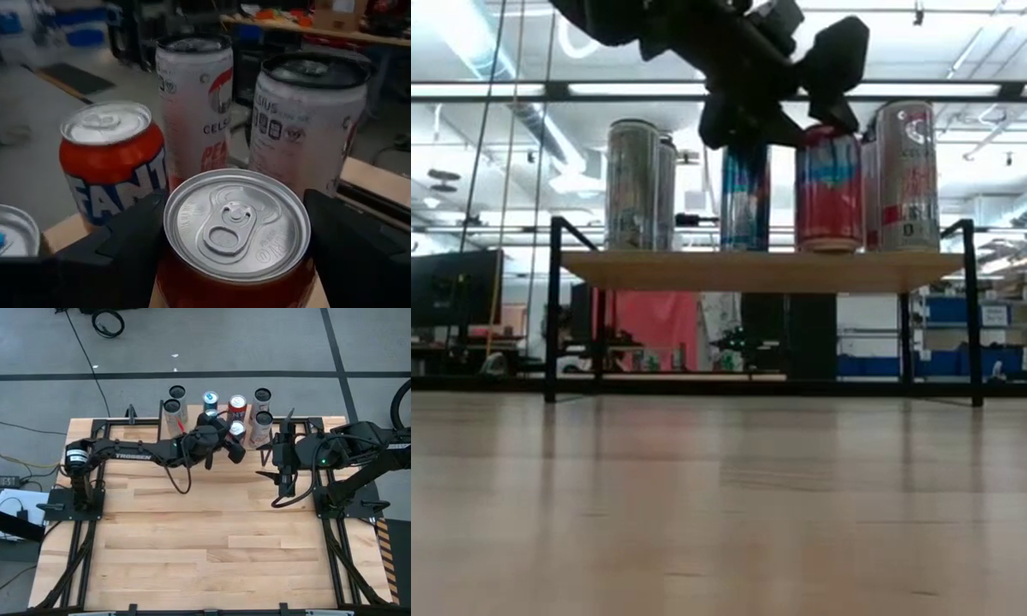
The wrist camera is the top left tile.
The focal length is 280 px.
camera depth of the red can at (236,235) ... 9.2 cm.
